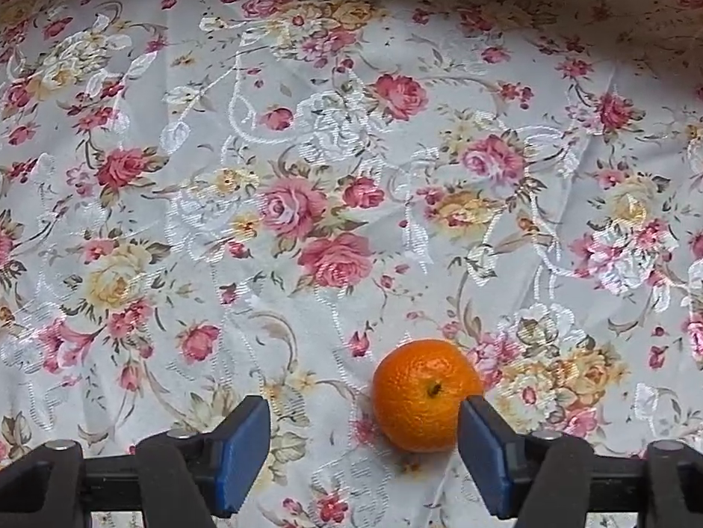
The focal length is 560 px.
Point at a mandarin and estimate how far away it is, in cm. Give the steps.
Position in the image: (422, 383)
Edge pixels: (395, 444), (449, 342)
Size in the image = sqrt((449 - 395)**2 + (444 - 342)**2) = 115 px
Actual size ~ 4.1 cm
Distance from the camera = focal length * actual size / size in the image = 560 * 4.1 / 115 = 20.0 cm
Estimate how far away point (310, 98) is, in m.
0.245
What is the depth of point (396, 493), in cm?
20.2
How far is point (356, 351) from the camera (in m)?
0.216
